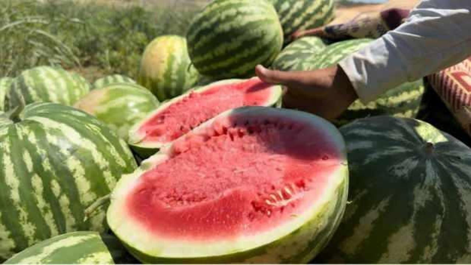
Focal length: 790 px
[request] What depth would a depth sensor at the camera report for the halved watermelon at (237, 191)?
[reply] About 98.9 centimetres.
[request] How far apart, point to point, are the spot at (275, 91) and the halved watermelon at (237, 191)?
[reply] About 41.2 centimetres.
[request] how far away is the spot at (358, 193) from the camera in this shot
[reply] About 109.5 centimetres.
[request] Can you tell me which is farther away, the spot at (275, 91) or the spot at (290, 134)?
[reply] The spot at (275, 91).
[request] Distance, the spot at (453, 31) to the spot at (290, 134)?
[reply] About 33.4 centimetres.
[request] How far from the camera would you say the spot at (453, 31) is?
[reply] About 121.0 centimetres.
